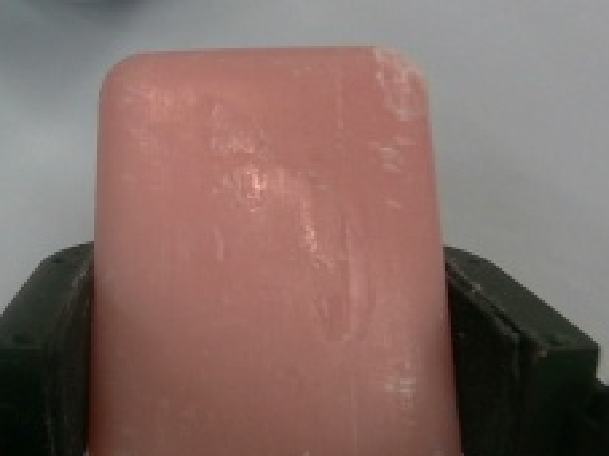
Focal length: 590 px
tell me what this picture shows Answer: a close-up of a scuffed, slightly shiny pink block with rounded corners between two dark gripper jaws, over a plain grey surface.
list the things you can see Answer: pink block, two dark gripper jaws, grey surface
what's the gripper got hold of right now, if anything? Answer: it looks like it's holding a pinkish block with rounded corners between its two dark jaws.
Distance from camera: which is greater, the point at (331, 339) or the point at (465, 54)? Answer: point at (465, 54)
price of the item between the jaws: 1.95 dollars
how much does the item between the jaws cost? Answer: it costs 1.95 dollars.
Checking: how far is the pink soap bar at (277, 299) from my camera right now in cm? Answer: 7.6
